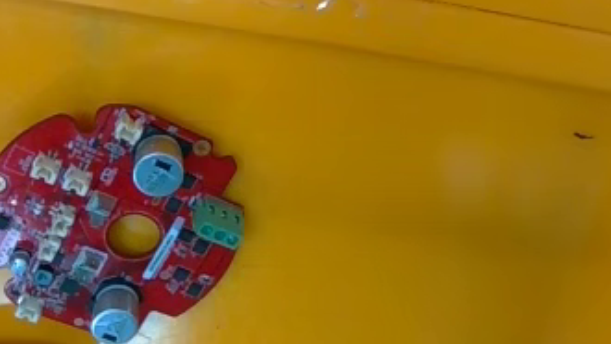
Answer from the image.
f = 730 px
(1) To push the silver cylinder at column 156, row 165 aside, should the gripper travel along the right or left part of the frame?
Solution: Left.
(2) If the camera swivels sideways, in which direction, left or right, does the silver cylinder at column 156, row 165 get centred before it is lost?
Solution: Left.
